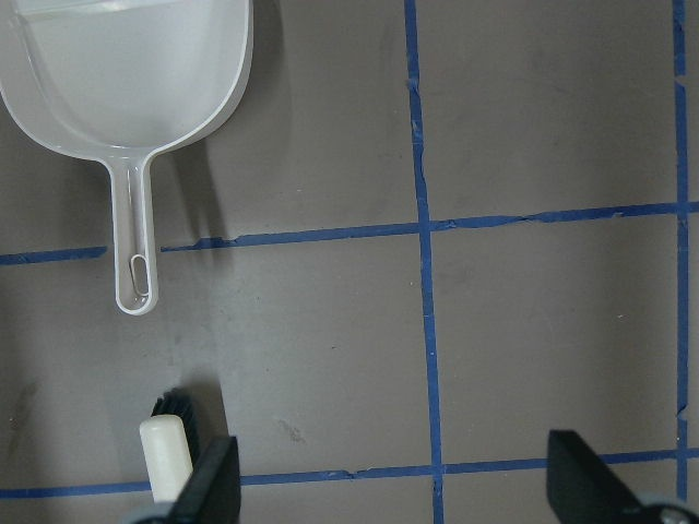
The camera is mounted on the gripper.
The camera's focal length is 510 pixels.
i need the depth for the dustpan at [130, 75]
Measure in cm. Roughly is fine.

46 centimetres, roughly.

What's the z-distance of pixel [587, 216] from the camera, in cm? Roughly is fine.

47 centimetres.

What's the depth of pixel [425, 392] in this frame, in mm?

The camera is 490 millimetres from pixel [425, 392].

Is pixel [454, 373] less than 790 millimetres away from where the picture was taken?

yep

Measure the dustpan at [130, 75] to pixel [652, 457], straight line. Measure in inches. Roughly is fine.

Roughly 24 inches.

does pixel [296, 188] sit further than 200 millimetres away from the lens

yep

